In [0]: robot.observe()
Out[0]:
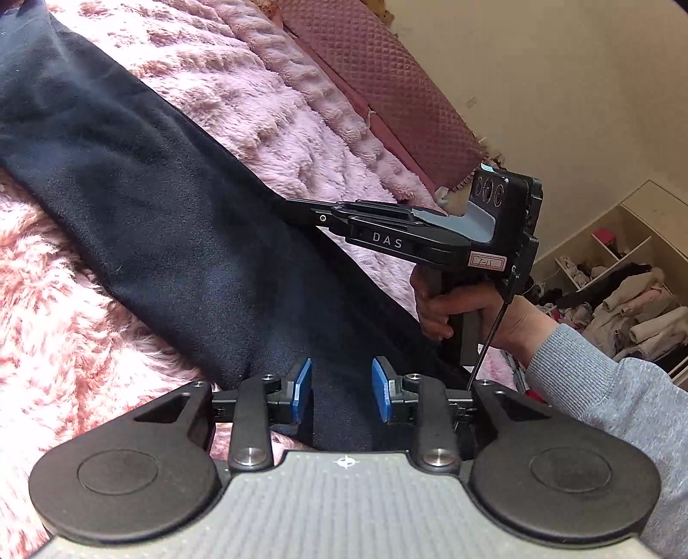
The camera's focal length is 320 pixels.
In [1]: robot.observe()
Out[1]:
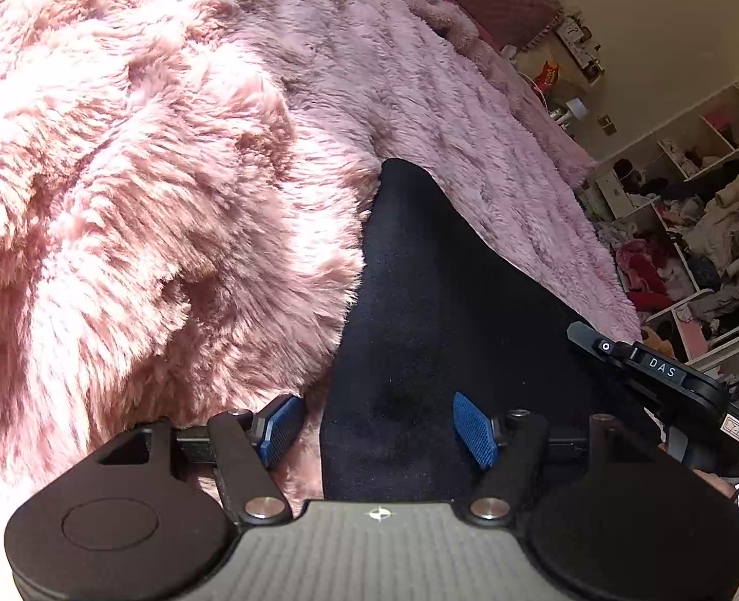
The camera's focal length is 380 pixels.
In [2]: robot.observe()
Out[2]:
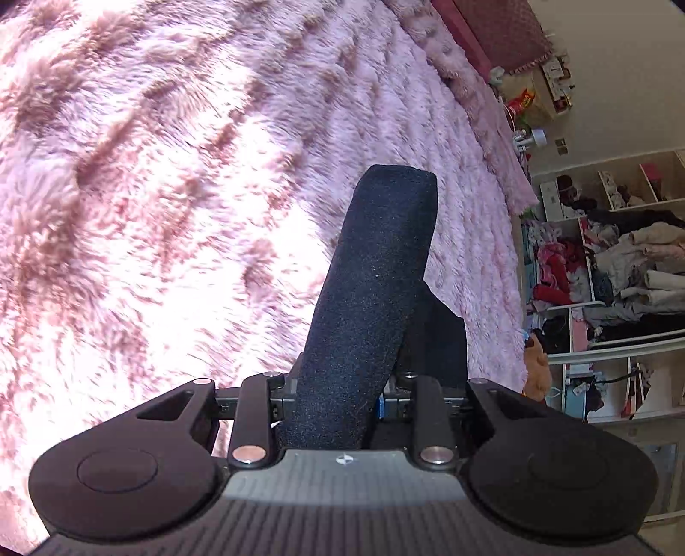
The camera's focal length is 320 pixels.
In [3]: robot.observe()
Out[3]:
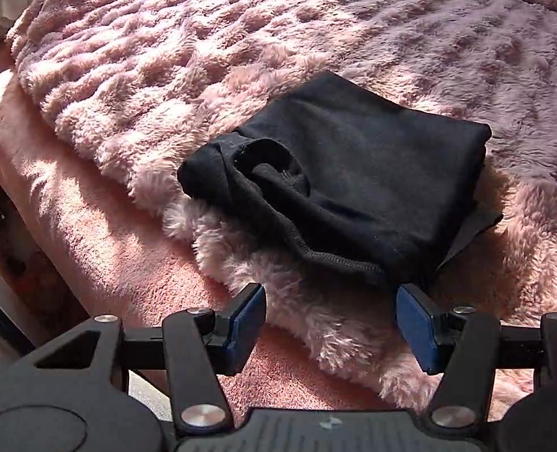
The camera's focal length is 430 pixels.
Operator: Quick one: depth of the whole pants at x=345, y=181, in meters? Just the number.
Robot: 0.349
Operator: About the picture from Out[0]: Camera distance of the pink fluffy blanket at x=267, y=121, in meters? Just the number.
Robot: 0.344
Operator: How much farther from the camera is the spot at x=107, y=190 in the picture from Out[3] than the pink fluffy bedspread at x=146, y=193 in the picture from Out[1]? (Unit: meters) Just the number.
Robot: 0.313
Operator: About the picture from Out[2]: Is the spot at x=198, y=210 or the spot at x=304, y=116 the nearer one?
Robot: spot at x=198, y=210
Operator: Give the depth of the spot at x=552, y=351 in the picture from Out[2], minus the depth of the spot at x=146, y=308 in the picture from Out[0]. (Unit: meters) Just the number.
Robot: 1.640
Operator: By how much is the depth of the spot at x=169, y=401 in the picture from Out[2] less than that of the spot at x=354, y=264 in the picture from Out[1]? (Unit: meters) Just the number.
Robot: 0.085
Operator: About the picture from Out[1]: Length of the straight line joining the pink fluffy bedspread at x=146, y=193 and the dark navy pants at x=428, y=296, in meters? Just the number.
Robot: 0.130
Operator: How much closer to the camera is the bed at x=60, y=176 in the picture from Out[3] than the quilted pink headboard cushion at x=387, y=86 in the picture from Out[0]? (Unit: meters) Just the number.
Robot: 1.150
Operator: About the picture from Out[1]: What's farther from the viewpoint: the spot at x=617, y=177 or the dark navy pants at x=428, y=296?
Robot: spot at x=617, y=177
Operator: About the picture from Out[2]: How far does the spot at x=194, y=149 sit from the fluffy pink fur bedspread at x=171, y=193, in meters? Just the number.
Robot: 0.037
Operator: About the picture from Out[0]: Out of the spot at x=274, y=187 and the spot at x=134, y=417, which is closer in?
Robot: spot at x=134, y=417
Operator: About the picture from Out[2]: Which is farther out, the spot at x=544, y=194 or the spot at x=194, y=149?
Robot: spot at x=544, y=194
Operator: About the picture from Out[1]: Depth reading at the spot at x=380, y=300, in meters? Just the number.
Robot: 0.162
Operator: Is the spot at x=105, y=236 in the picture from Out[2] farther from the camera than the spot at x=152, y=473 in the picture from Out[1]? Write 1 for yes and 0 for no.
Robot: 1
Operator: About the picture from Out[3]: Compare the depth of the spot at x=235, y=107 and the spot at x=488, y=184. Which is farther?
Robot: spot at x=235, y=107
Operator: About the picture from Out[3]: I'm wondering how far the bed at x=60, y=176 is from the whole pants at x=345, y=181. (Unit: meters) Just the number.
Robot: 0.329
